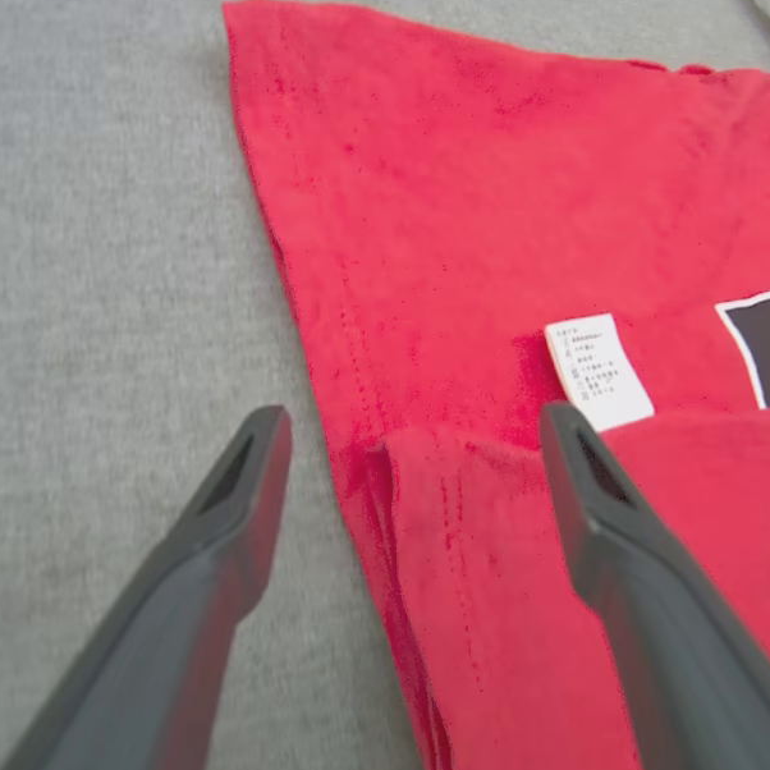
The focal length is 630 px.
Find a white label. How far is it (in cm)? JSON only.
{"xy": [605, 392], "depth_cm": 17.3}
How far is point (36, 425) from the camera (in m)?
0.133
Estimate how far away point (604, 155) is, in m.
0.220
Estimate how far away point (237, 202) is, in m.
0.171
